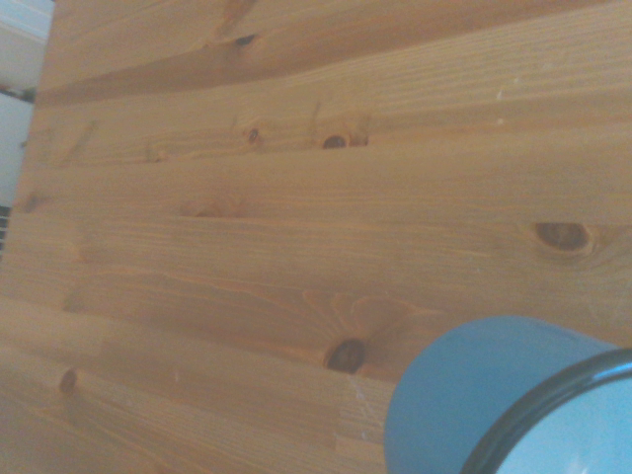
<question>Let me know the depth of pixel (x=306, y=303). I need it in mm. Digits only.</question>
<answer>389</answer>
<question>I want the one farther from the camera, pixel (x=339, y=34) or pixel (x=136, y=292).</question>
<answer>pixel (x=136, y=292)</answer>
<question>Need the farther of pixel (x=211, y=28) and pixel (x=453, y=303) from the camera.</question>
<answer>pixel (x=211, y=28)</answer>
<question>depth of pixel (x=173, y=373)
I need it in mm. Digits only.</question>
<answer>452</answer>
